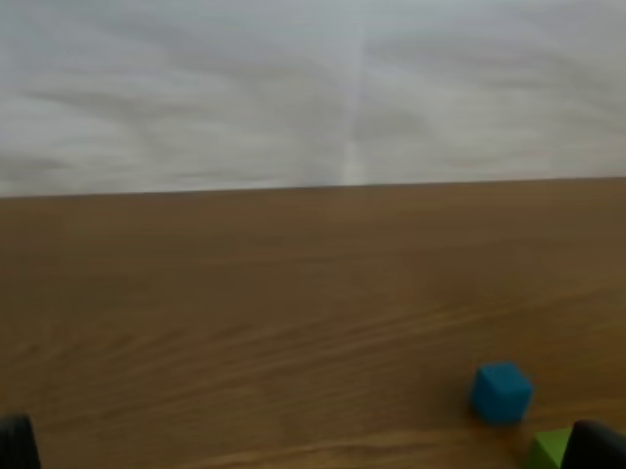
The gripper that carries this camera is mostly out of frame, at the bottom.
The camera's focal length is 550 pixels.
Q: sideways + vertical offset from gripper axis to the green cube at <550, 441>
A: 13.3 centimeters right / 15.5 centimeters down
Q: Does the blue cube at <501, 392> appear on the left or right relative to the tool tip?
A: right
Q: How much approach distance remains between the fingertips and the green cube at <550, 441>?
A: 16.1 centimeters
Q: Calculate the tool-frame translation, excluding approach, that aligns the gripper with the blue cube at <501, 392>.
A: 11.6 centimeters right / 15.5 centimeters down
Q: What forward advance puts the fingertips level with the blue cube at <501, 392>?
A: 20.0 centimeters
